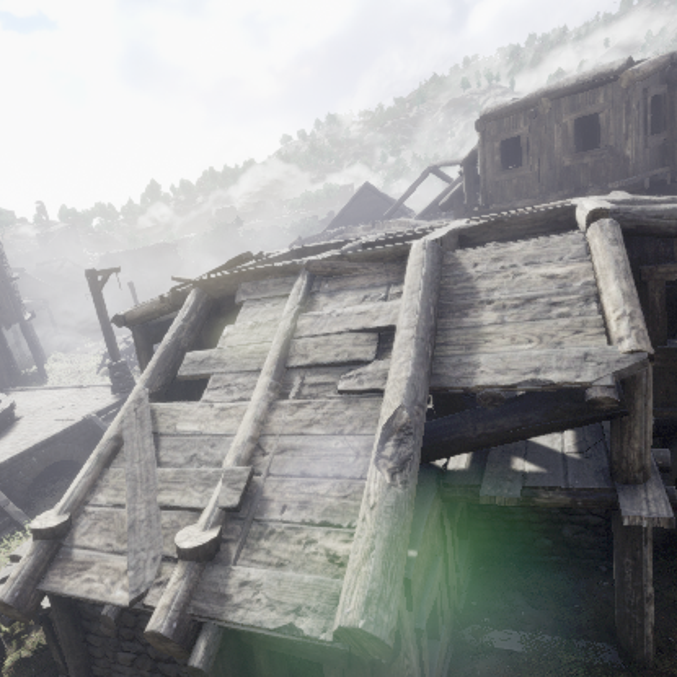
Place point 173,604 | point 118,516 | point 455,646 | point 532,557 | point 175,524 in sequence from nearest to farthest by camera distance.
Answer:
point 173,604 → point 175,524 → point 118,516 → point 455,646 → point 532,557

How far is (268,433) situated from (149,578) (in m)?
2.33

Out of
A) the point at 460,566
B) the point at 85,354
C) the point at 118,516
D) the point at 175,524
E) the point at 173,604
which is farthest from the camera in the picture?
the point at 85,354

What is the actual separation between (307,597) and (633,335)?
465 centimetres

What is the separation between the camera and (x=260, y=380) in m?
7.69

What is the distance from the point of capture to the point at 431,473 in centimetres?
749

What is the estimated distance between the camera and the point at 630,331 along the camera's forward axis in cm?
633

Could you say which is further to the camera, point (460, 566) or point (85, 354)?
point (85, 354)

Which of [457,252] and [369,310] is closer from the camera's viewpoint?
[369,310]

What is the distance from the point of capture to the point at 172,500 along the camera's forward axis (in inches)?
254

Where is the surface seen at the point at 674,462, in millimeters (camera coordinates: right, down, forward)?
(6114, 2339, 10062)

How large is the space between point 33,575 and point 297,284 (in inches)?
234

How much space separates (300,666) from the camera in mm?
7572

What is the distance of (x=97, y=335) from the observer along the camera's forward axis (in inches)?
2472

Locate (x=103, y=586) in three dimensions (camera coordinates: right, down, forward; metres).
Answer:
(-2.85, 3.01, 5.81)

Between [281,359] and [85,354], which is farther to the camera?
[85,354]

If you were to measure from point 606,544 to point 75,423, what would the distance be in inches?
600

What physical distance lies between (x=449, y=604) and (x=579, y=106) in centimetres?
1446

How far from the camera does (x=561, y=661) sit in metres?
6.71

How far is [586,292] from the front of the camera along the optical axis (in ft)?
23.3

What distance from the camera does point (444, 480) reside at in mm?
7282

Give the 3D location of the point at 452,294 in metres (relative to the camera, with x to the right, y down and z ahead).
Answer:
(1.61, -0.60, 7.89)

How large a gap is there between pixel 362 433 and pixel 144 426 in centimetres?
347
